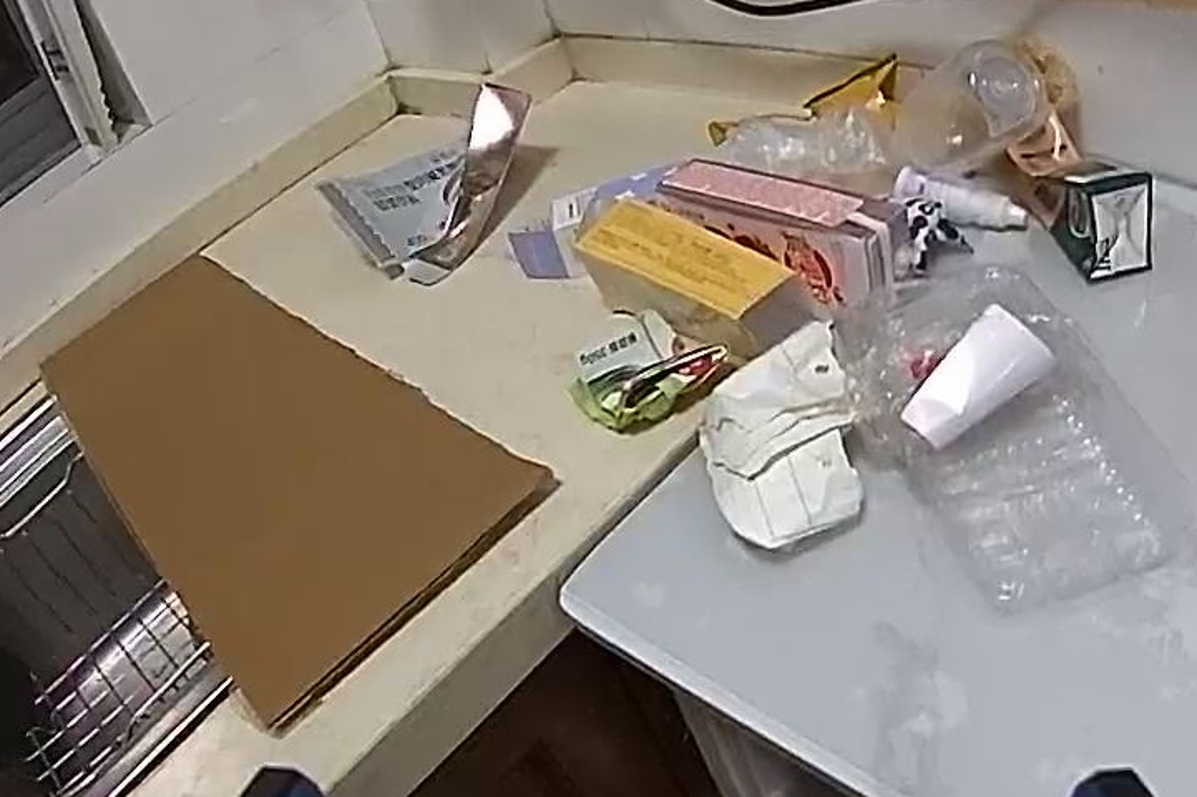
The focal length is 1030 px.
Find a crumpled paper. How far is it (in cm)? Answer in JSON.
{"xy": [777, 452], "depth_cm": 36.9}
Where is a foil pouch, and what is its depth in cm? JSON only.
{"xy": [445, 186], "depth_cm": 64.8}
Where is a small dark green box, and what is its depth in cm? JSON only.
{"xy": [1109, 220], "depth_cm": 42.9}
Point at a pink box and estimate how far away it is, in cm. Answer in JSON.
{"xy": [794, 228], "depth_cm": 44.6}
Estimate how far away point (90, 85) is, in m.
0.636
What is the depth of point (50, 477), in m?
0.590
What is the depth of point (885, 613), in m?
0.350
